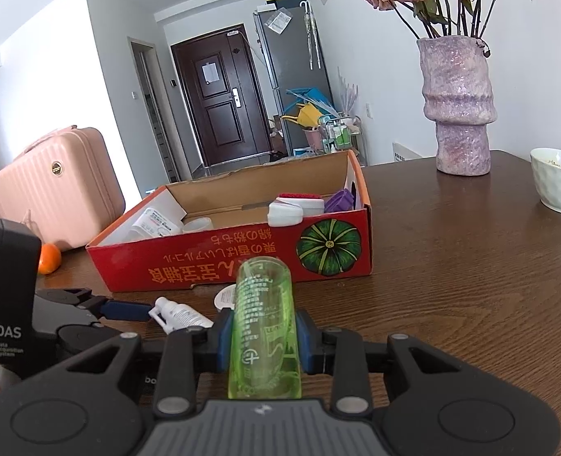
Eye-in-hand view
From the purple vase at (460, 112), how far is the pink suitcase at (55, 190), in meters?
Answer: 0.72
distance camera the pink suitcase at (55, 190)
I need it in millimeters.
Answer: 462
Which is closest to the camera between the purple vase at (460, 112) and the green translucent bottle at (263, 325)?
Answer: green translucent bottle
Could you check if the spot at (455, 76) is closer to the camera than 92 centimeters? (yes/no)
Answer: Yes
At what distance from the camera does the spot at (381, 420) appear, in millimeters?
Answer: 51
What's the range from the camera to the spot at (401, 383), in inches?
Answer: 3
